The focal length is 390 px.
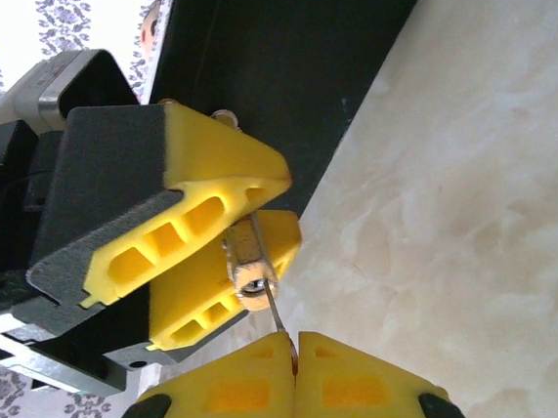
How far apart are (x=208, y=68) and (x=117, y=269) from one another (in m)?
0.086

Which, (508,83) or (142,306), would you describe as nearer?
(508,83)

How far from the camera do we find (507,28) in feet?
0.349

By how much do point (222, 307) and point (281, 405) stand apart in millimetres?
78

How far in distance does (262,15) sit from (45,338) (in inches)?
4.83

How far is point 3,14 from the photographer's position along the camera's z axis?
56.5 cm

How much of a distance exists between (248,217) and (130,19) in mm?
574

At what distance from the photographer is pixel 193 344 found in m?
0.136

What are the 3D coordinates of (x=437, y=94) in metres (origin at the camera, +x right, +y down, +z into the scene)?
(0.054, -0.039, 0.128)

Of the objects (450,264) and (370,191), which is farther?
(370,191)

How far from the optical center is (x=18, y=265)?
0.098m

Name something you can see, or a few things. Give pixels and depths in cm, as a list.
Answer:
- padlock [247,266]: 10.3 cm

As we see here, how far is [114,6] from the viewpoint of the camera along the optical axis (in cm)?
54.7

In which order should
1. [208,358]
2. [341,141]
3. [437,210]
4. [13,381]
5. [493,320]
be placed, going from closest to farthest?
[493,320], [437,210], [341,141], [208,358], [13,381]

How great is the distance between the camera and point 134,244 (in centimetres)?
9.4

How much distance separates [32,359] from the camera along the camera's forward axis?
0.106 metres

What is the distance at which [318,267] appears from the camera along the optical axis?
0.588ft

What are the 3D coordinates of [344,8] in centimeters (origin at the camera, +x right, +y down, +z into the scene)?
(2.5, -7.5, 14.3)
